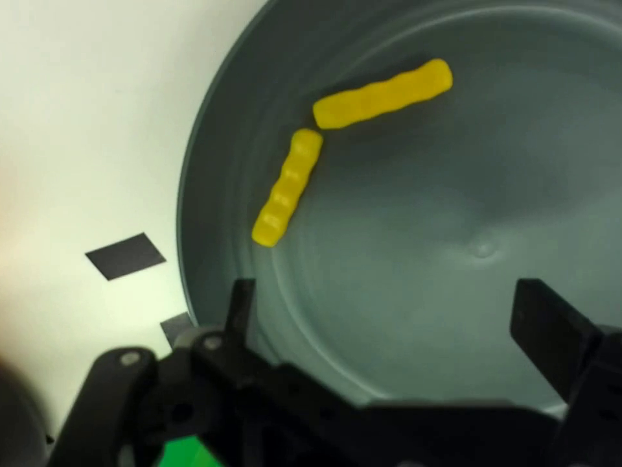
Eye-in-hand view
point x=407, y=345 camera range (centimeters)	23
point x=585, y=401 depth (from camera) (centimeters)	9
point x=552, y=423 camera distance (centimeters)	9
